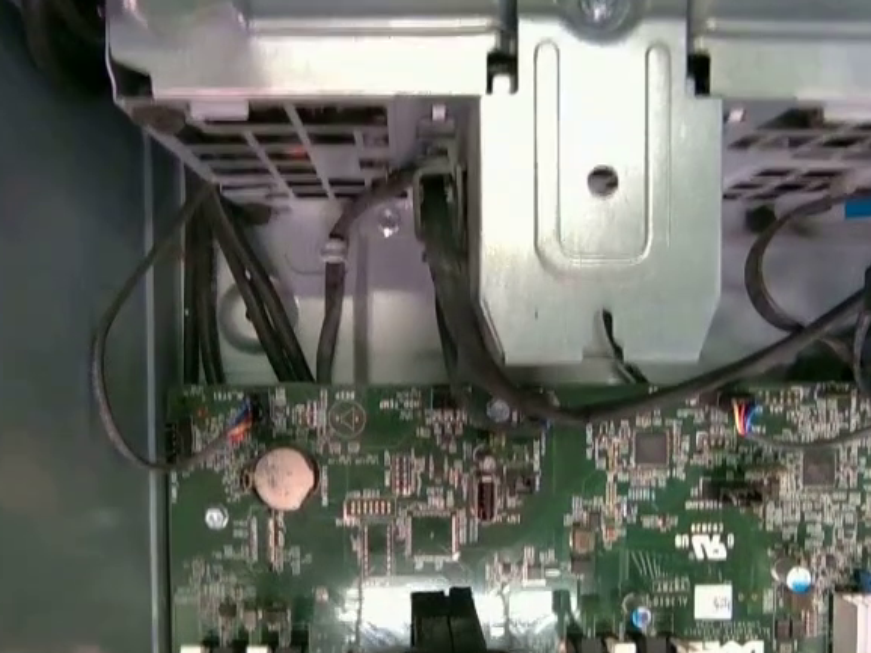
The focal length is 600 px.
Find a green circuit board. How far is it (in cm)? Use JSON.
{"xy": [579, 531], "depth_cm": 20.1}
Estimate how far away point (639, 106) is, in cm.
11.7
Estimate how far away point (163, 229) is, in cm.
19.4
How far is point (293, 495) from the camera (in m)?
0.19
